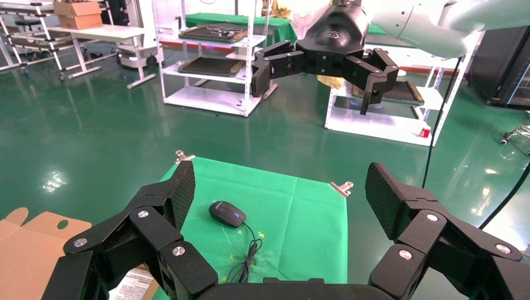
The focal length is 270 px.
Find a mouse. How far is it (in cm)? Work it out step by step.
Location: (225, 212)
Endpoints: (222, 222), (231, 204)
Apparent span = sqrt((231 - 222)**2 + (222 - 204)**2) = 20 px
Actual span ~ 5.5 cm
Distance = focal length * actual span / apparent span = 270 * 5.5 / 20 = 74.2 cm
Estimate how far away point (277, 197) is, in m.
0.814
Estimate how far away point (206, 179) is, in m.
0.865
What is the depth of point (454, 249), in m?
0.097
